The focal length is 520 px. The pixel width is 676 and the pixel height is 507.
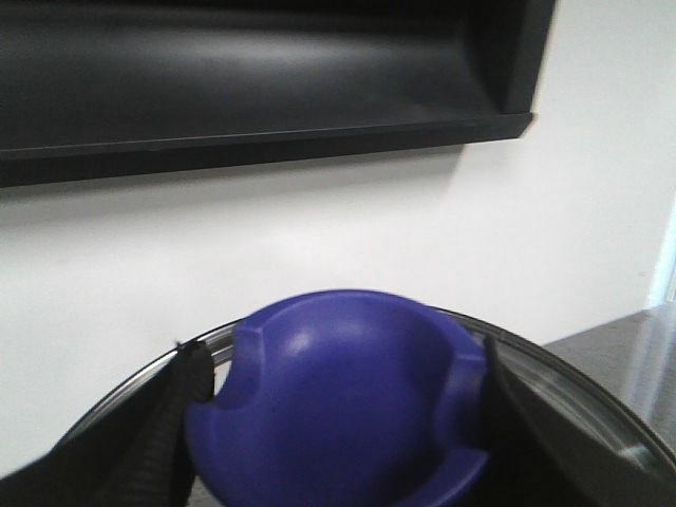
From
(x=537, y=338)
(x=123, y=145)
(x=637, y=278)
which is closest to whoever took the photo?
(x=123, y=145)

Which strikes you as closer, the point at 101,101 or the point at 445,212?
the point at 101,101

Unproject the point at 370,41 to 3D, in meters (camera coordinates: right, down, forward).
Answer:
(0.026, -0.154, 0.426)

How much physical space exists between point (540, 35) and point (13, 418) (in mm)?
524

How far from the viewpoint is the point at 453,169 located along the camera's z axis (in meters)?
0.531

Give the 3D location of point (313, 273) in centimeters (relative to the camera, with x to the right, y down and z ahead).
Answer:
(-2.5, 4.1, 49.4)

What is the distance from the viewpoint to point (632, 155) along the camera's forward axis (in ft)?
2.127

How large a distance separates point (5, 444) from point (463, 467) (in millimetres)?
449

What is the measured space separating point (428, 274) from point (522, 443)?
0.490 metres

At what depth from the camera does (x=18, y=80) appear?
0.303 m

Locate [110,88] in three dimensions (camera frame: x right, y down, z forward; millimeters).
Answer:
(-142, -88, 325)

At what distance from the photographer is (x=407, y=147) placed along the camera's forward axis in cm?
42.8

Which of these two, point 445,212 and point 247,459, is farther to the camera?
point 445,212

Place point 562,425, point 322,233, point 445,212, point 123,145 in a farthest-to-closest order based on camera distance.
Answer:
1. point 445,212
2. point 322,233
3. point 123,145
4. point 562,425

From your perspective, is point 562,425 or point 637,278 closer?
point 562,425

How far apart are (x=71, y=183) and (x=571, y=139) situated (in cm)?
51.0

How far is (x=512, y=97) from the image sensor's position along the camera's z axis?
453mm

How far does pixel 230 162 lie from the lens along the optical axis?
0.357 meters

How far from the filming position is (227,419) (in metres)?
0.092

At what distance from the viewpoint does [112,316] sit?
1.368ft

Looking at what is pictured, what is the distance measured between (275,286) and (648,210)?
53.0 cm

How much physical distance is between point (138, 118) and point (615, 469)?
12.79 inches

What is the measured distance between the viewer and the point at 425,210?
532mm
